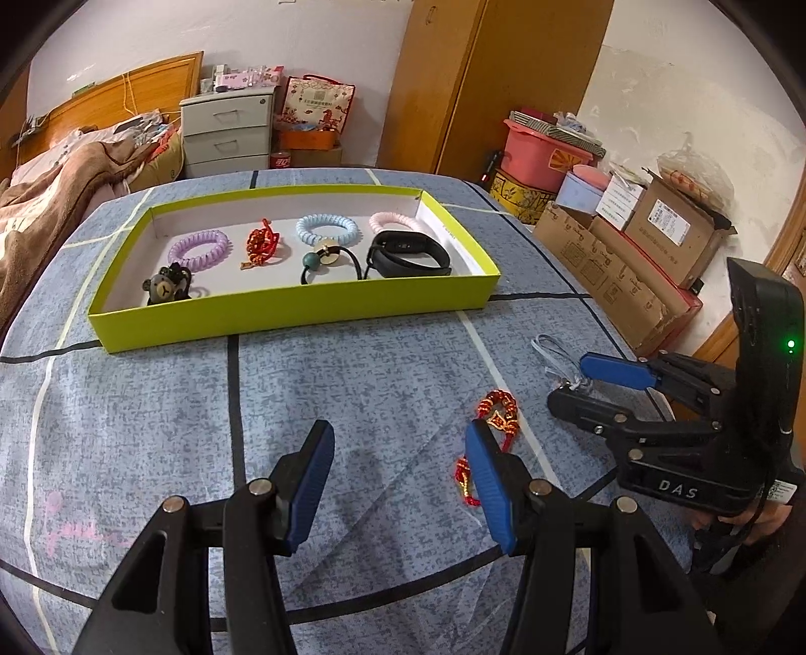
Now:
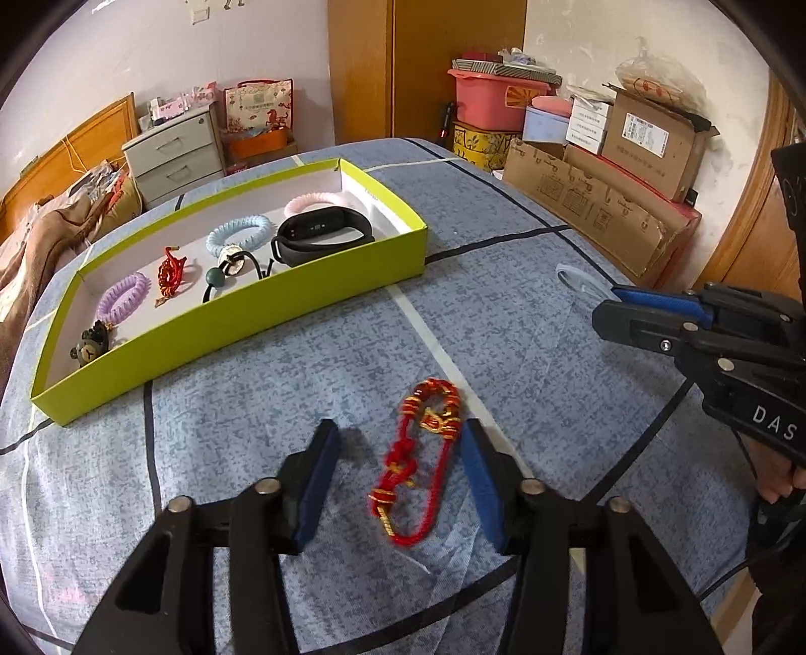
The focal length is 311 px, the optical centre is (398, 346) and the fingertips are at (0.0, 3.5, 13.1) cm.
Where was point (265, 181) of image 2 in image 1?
[352, 188]
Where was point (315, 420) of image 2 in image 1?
[403, 398]
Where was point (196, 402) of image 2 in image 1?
[294, 364]
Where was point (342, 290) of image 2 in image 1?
[424, 305]
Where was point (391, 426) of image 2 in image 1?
[460, 414]
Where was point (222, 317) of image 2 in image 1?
[322, 299]
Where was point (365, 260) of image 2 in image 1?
[447, 287]
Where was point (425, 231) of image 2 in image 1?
[500, 278]
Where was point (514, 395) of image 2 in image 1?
[542, 411]
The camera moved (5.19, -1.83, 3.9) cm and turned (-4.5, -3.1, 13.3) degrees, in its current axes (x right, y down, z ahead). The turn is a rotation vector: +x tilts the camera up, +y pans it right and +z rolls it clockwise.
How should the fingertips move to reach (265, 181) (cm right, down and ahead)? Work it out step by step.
Same point in image 1: (352, 188)
Lens distortion: too large to triangulate
Depth by eye ≈ 21.9 cm
Right of the camera ≈ -11.3 cm
Down from the camera ≈ -14.1 cm
From the fingertips = (right, down, depth) - fingertips = (-11.3, -14.1, 21.9) - (0.0, 3.5, 13.1) = (-11.3, -17.6, 8.8) cm
Between the fingers? no
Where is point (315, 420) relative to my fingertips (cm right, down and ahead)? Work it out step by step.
Same point in image 1: (403, 398)
Lens distortion: small
With the camera's turn undone = (403, 398) rotated by (4.5, 3.1, -13.3) degrees = (429, 369)
Parallax in x = 429 - 315 = 114 px
Pixels from centre = 429 - 398 = 31 px
Depth = (focal length * move right - pixels from centre * move ahead) / parallax = (311 * 5.19 - 31 * 3.9) / 114 = (1614.09 - 120.9) / 114 = 1493.19 / 114 = 13.1 cm
Right of the camera ≈ -3.7 cm
Down from the camera ≈ 3.2 cm
From the fingertips = (right, down, depth) - fingertips = (-3.7, 3.2, 13.1) - (0.0, 3.5, 13.1) = (-3.7, -0.3, 0.0) cm
Between the fingers? maybe
